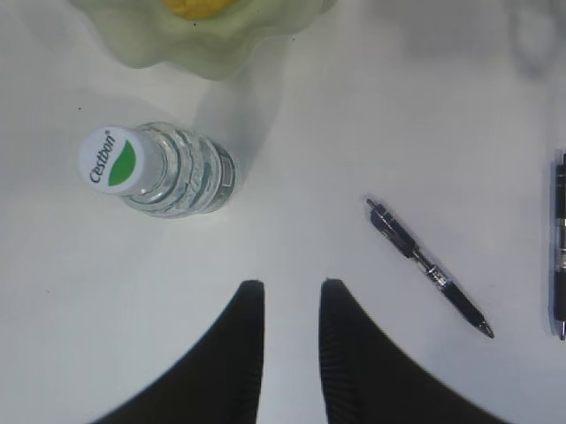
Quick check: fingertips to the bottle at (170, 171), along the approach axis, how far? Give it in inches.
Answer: Measured along the approach axis, the fingertips are short of the bottle at (170, 171) by 4 inches.
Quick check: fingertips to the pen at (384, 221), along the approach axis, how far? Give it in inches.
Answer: Measured along the approach axis, the fingertips are short of the pen at (384, 221) by 9 inches.
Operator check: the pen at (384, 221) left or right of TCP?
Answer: To line up with the pen at (384, 221), the gripper must shift right.
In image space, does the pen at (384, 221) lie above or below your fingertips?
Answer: In the picture, the pen at (384, 221) is above the fingertips.
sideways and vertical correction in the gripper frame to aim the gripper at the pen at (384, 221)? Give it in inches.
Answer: Aligning the claw with the pen at (384, 221) in the end effector's frame takes 3 inches right and 3 inches down.
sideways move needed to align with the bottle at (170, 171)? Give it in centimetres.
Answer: Compared with the fingertips, the bottle at (170, 171) sits off to the side by 6 centimetres left.
